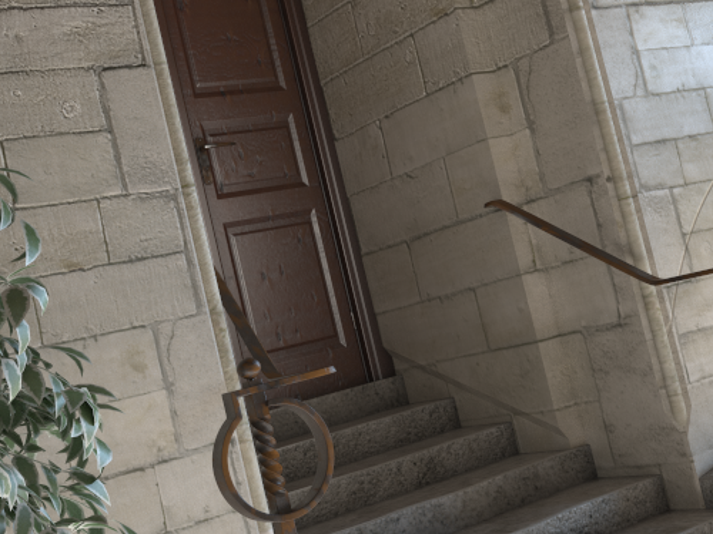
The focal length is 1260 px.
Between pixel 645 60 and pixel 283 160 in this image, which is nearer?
pixel 645 60

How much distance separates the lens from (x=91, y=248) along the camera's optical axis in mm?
2557

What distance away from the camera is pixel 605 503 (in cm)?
336

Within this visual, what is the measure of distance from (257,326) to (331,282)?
0.33 meters

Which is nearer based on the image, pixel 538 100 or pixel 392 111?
pixel 538 100

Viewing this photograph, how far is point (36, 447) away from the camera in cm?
178

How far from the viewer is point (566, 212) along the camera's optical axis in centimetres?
362

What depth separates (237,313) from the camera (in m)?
2.86

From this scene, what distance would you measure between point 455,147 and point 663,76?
658mm

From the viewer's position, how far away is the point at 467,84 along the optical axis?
3747mm

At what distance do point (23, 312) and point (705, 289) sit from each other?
243 cm

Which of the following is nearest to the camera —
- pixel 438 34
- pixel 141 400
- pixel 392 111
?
pixel 141 400

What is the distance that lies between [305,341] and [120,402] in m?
1.69

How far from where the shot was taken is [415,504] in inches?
131

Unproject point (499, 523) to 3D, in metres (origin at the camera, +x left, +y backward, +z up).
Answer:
(-0.38, -3.34, -0.68)

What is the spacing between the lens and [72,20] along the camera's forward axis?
2.62 m

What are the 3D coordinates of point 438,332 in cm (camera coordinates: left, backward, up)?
(-26, -406, -21)

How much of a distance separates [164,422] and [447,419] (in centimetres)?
164

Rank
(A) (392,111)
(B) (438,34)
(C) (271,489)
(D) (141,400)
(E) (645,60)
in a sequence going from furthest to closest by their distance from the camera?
(A) (392,111), (B) (438,34), (E) (645,60), (D) (141,400), (C) (271,489)

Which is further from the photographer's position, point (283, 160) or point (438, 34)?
point (283, 160)

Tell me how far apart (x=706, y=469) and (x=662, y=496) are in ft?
0.49

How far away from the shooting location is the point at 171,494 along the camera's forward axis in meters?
2.56

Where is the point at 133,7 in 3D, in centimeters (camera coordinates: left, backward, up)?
(48, -270, 55)
